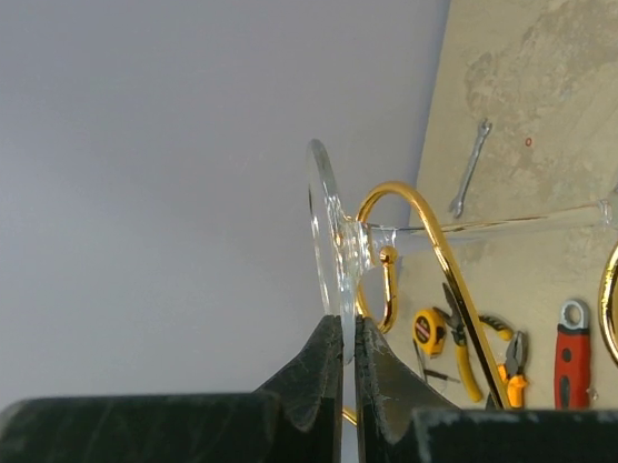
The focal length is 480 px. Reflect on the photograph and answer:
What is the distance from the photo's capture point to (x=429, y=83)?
2.338 ft

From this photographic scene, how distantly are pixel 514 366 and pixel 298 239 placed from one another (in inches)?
13.76

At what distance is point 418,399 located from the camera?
81 mm

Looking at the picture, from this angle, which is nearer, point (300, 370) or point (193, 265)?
point (300, 370)

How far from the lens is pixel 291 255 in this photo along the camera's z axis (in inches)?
28.77

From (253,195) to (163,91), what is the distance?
6.85 inches

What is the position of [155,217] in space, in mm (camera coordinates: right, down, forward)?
(-200, -18, 654)

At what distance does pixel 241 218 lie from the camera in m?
0.690

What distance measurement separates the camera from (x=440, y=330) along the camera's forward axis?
660 millimetres

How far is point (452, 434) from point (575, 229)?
50.5 cm

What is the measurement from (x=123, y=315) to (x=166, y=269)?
0.280ft

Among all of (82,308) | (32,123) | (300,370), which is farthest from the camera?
(82,308)

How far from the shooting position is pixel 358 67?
0.675 meters

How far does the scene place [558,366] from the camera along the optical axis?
1.518ft

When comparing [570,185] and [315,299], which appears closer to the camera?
[570,185]

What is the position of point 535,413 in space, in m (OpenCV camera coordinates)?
(0.016, 0.013, 0.032)

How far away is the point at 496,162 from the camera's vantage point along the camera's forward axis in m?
0.576

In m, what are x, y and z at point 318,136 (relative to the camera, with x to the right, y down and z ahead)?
(0.015, -0.135, 0.688)

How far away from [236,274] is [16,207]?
0.917 feet

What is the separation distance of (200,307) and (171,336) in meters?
0.059

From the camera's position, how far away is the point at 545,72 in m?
0.506

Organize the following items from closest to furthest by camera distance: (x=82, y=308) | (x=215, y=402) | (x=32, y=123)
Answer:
1. (x=215, y=402)
2. (x=32, y=123)
3. (x=82, y=308)

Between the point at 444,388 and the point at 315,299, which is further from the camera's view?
the point at 315,299
